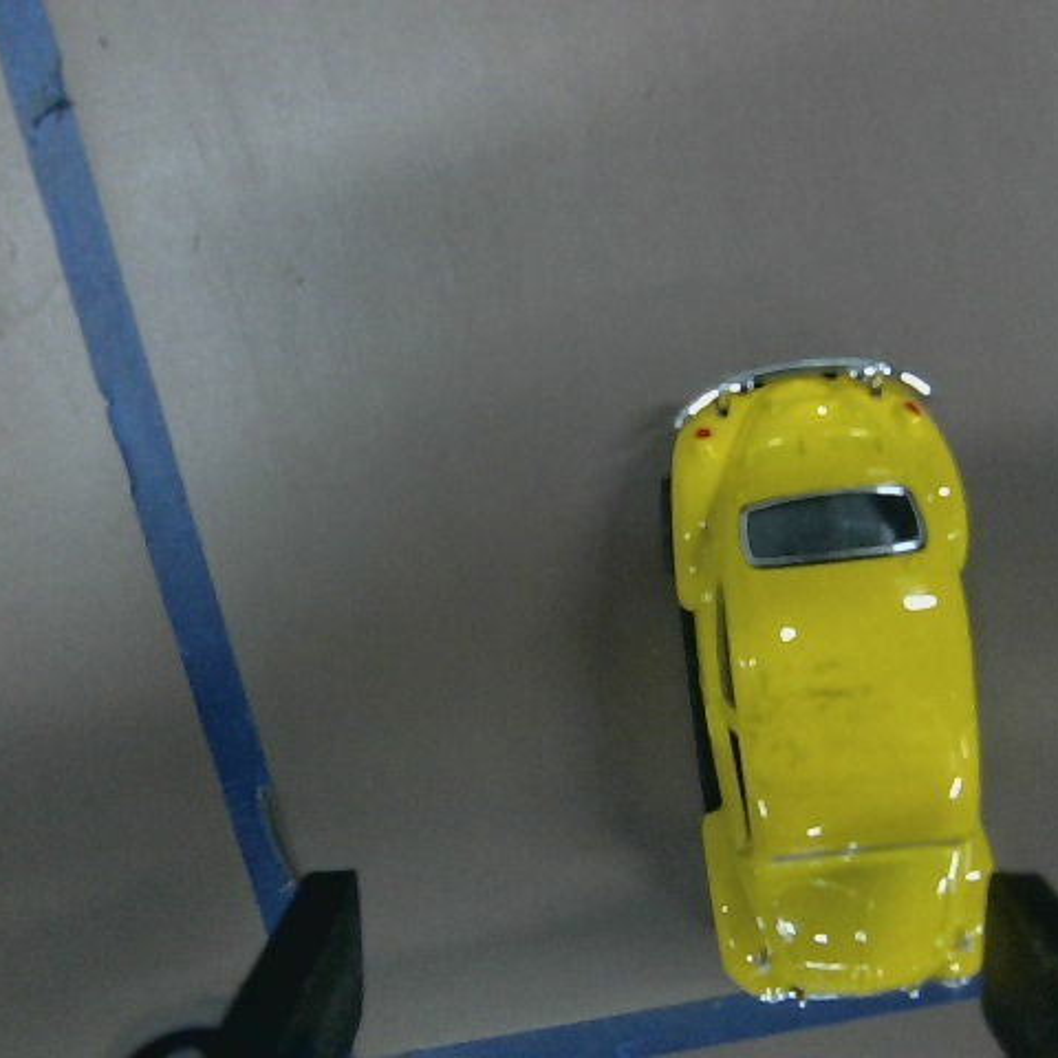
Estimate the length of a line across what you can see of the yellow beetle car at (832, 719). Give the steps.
Actual size ≈ 10.2 cm
Edges: (808, 365), (852, 994)
Size in pixels = √((852 - 808)² + (994 - 365)²) = 631 px
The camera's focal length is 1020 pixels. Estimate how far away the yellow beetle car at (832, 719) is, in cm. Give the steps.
Depth = focal length × actual size / size in pixels = 1020 × 10.2 / 631 = 16.5 cm
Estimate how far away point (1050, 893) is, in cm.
13.8
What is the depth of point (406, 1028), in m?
0.201
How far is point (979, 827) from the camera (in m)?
0.158
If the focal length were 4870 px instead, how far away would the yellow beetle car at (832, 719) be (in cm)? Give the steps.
Depth = focal length × actual size / size in pixels = 4870 × 10.2 / 631 = 78.7 cm
